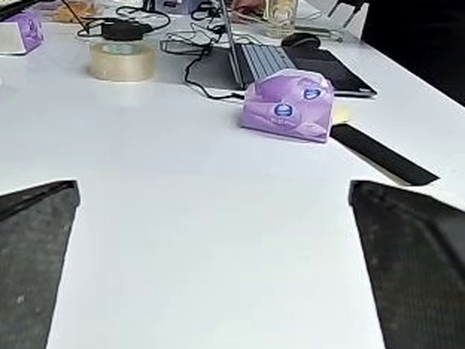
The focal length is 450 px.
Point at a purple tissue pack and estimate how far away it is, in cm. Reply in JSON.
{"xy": [289, 103], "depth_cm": 57.0}
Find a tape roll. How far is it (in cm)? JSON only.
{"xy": [114, 60], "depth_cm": 73.4}
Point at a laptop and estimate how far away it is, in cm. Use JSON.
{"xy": [257, 63], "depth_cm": 86.9}
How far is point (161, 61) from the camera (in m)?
0.867
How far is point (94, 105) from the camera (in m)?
0.642
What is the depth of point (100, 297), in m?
0.313
